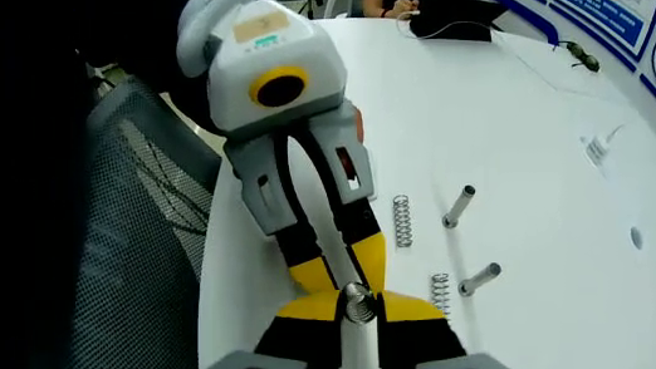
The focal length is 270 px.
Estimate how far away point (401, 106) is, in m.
0.38
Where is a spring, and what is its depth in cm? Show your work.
Location: (402, 225)
Edges: (399, 194), (405, 246)
Apparent size = sqrt((405 - 399)^2 + (246 - 194)^2) = 52 px
Physical size ≈ 5.3 cm
Depth = focal length * physical size / apparent size = 270 * 5.3 / 52 = 27.5 cm
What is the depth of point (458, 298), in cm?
21.0
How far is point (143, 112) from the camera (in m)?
0.20
